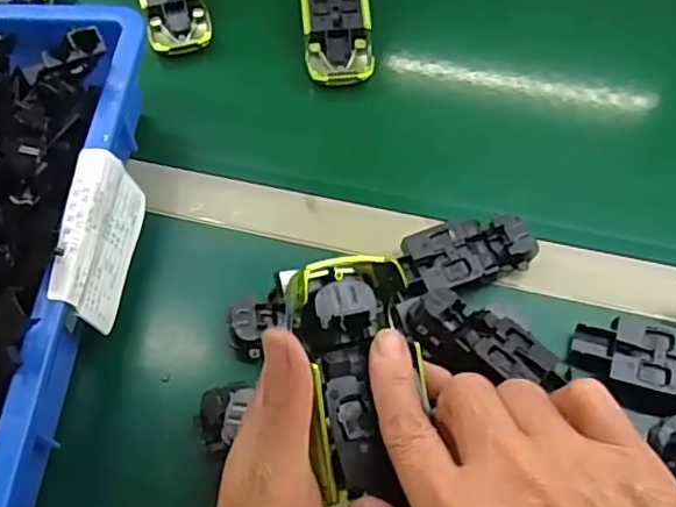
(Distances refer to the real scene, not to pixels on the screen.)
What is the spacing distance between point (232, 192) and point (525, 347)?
0.225 metres

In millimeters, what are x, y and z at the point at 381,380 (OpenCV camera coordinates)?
(17, 50, 256)

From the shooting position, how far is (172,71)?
0.541 meters

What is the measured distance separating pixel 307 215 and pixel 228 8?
0.211 metres

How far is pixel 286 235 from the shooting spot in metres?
0.463

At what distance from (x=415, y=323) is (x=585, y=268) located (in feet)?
0.484

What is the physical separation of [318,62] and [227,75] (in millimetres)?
78

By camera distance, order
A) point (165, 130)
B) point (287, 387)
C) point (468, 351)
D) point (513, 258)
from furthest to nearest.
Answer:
point (165, 130) > point (513, 258) > point (468, 351) > point (287, 387)

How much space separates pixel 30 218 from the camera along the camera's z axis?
1.280 ft

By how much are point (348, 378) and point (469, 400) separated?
0.050 metres

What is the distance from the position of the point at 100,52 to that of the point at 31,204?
0.110 m

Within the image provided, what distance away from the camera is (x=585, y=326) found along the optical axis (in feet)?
1.346

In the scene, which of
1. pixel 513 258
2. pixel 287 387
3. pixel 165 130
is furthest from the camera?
pixel 165 130

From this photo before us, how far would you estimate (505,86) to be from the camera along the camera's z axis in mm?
528

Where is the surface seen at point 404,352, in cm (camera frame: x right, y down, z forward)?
(2.6, 4.0, 26.4)

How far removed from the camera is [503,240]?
1.414ft

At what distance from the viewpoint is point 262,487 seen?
237mm

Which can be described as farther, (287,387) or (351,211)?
(351,211)

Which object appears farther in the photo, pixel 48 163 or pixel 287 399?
pixel 48 163

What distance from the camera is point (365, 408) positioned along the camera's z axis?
0.260m

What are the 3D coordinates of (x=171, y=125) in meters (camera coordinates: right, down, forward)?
(-0.137, -0.106, 0.528)

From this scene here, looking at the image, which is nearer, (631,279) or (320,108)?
(631,279)

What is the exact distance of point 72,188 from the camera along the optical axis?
1.212 feet
